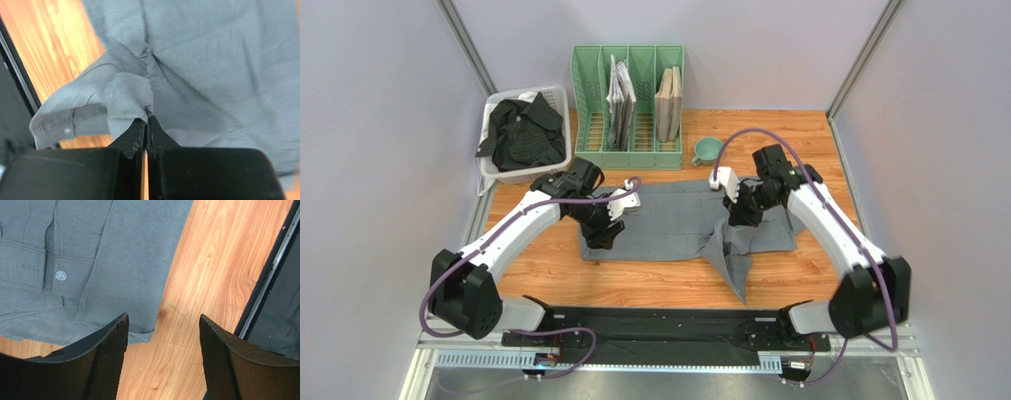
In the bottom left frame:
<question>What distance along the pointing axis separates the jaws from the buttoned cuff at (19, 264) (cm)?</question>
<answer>8.2</answer>
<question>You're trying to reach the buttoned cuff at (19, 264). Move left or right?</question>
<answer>left</answer>
